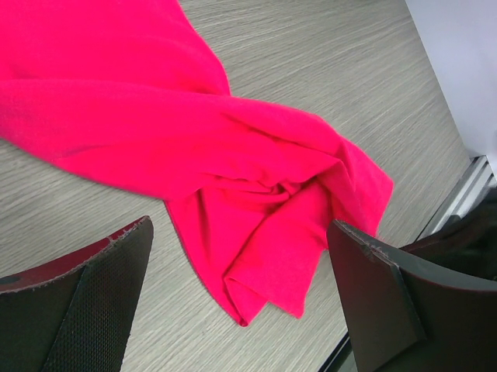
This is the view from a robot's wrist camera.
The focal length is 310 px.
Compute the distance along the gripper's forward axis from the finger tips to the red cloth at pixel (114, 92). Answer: 10.6 centimetres
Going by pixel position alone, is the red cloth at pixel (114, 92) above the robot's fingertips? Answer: Yes
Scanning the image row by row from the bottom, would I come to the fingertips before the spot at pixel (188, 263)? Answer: No
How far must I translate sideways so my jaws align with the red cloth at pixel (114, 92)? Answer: Left 9.0 centimetres
